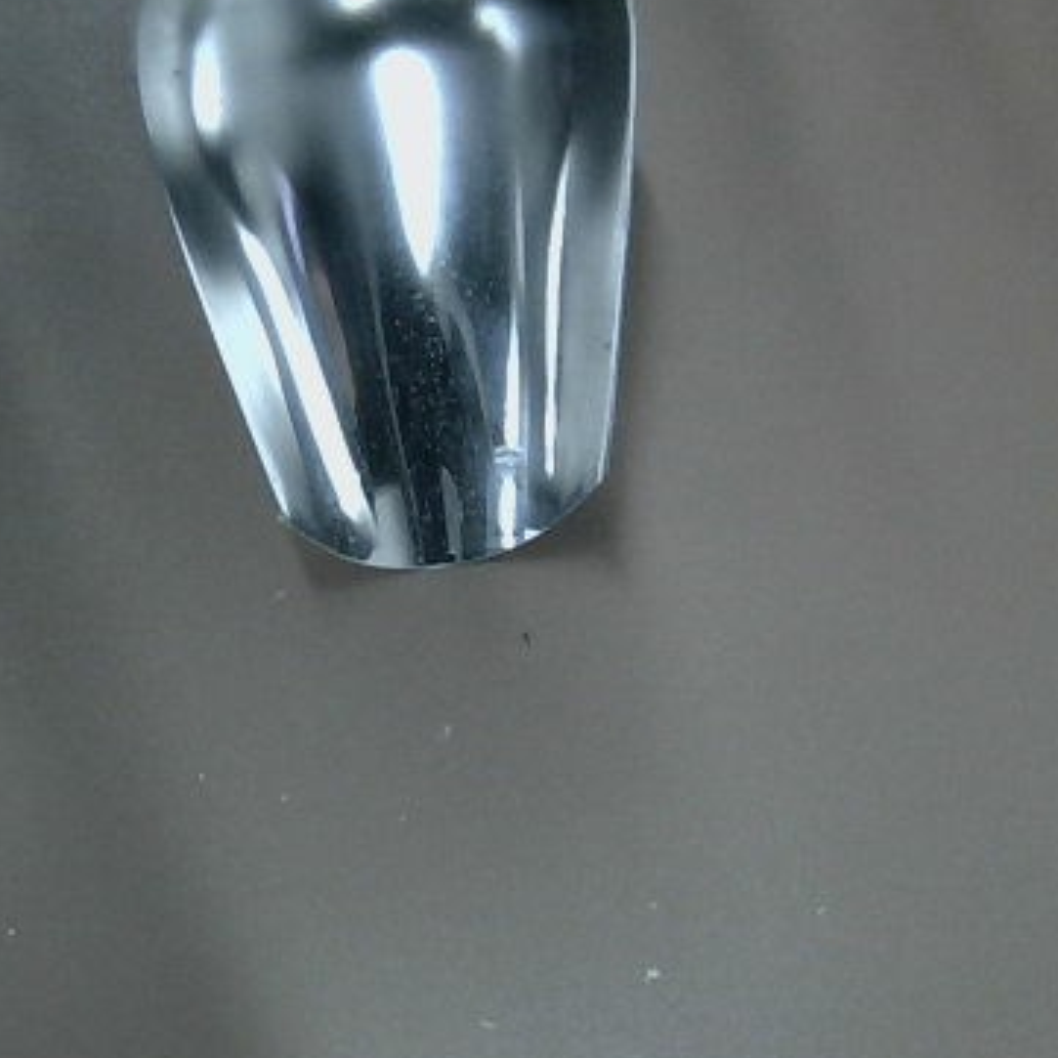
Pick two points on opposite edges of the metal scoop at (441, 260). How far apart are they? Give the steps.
Actual size ≈ 8.8 cm
Edges: (189, 260), (622, 260)
Size in pixels = 622 - 189 = 433 px
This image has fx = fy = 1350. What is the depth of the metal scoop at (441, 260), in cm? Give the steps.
Depth = focal length × actual size / size in pixels = 1350 × 8.8 / 433 = 27.4 cm
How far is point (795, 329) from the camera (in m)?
0.301
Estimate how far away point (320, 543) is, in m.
0.284
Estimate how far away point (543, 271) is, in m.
0.275
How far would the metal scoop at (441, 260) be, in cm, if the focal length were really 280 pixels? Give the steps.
Depth = focal length × actual size / size in pixels = 280 × 8.8 / 433 = 5.7 cm
